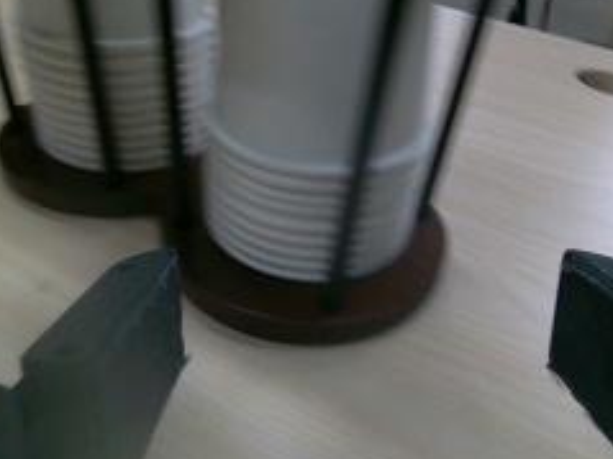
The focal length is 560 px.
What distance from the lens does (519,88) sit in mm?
370

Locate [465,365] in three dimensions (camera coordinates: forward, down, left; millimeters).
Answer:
(178, 44, -52)

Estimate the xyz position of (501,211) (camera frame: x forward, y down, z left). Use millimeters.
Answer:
(251, -8, -89)

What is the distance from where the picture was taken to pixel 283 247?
0.175 metres

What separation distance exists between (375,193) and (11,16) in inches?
13.31

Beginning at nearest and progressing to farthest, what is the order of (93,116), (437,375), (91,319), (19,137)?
(91,319) → (437,375) → (93,116) → (19,137)

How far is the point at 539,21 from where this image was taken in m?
1.396

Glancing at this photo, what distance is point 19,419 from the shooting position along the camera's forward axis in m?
0.060

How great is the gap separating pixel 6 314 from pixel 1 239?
0.040 metres

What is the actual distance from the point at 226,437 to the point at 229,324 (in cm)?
3.9

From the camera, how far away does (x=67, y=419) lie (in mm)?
67

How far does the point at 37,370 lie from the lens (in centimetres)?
6.6

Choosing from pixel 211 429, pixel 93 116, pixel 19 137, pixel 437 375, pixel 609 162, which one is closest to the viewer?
pixel 211 429

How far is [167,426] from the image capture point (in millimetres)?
151

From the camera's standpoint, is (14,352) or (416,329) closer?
(14,352)

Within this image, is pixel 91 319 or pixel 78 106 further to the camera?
pixel 78 106

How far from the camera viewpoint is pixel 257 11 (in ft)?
0.472

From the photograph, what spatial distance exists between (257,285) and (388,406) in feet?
0.183

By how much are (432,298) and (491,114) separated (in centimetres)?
17.5

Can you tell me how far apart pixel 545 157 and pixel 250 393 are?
215mm

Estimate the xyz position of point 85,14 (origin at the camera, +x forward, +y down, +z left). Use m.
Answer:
(0.179, -0.068, 0.069)

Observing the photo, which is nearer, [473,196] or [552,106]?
[473,196]

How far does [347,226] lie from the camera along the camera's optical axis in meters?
0.158
